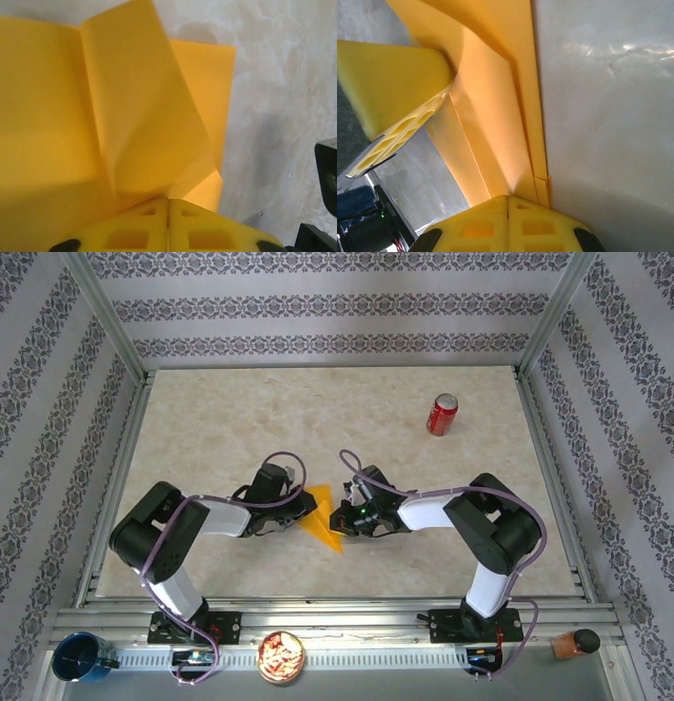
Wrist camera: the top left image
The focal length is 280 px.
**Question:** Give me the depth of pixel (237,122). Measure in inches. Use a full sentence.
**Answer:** Along the camera's viewing axis, pixel (237,122) is 5.4 in out.

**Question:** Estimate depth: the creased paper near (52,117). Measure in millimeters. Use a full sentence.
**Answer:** The distance between the lens and the creased paper near (52,117) is 66 mm.

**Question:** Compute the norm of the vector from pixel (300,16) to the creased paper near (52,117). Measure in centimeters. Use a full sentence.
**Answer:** In the real scene, pixel (300,16) and the creased paper near (52,117) are separated by 16.8 cm, point to point.

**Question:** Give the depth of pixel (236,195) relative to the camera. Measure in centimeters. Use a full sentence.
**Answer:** Pixel (236,195) appears at a camera distance of 15.2 cm.

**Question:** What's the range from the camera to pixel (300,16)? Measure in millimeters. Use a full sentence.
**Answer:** The camera is separated from pixel (300,16) by 171 mm.

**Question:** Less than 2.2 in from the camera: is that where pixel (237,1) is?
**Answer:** no

